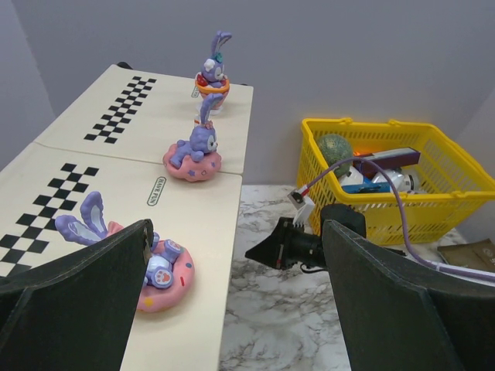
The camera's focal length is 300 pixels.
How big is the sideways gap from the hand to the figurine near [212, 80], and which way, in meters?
From here, 0.044 m to the left.
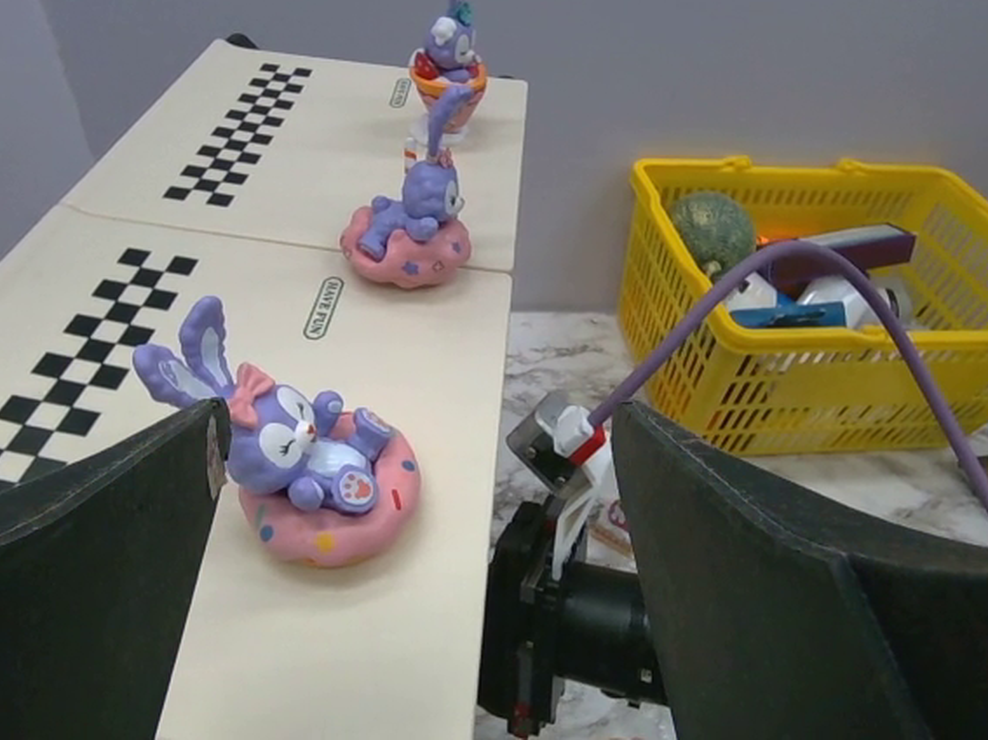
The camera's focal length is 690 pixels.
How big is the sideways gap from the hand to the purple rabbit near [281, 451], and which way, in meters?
From here, 0.046 m to the left.
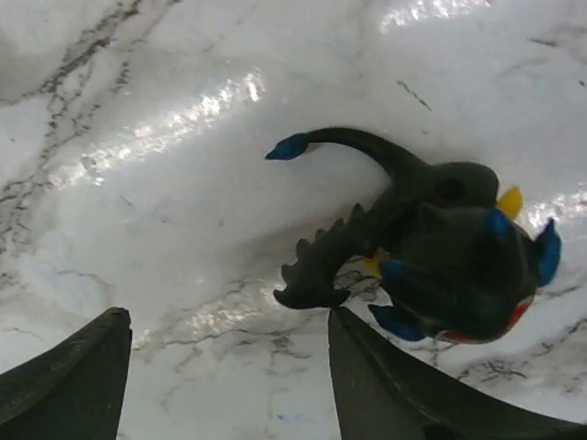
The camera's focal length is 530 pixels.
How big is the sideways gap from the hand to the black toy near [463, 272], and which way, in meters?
From here, 0.053 m to the right.
